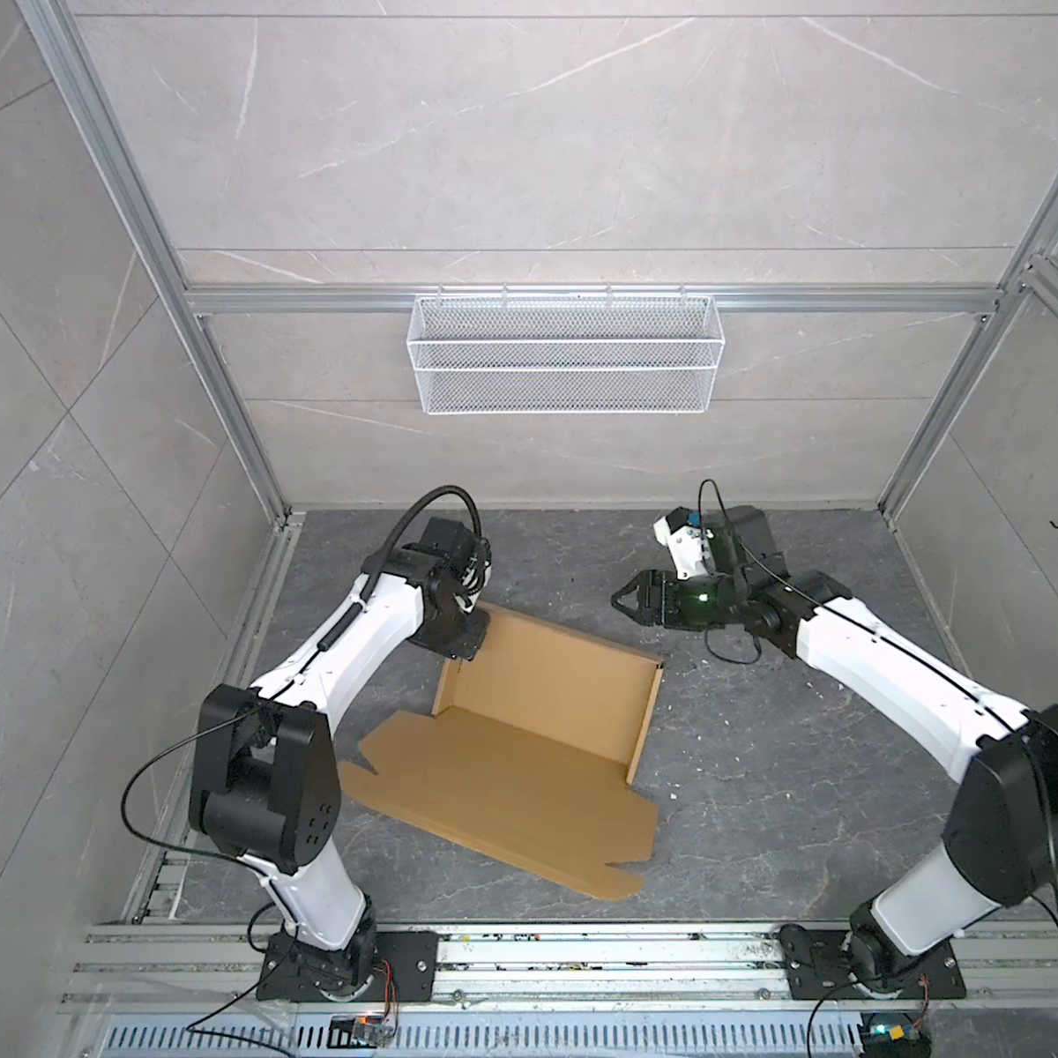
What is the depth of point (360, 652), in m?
0.54
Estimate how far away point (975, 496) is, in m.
1.04
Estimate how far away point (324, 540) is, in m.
1.19
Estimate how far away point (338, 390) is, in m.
1.07
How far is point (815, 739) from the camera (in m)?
0.94
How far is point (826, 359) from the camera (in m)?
1.04
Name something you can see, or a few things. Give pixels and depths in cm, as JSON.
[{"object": "white wire mesh basket", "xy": [468, 353], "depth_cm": 91.9}]
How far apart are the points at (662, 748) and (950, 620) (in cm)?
59.4
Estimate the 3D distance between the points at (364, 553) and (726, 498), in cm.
70.2
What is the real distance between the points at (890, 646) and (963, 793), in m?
0.12
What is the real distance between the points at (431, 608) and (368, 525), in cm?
60.8
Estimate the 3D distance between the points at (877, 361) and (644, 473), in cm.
42.5
